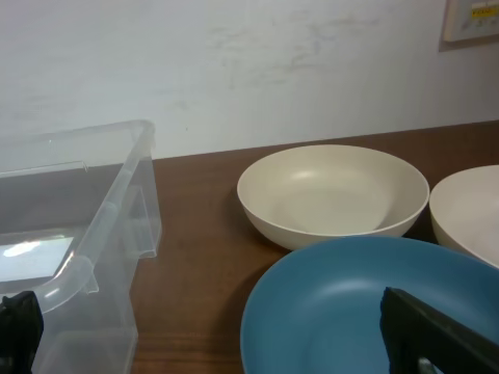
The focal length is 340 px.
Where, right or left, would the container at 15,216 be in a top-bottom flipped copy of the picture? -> left
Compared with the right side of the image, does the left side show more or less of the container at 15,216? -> more
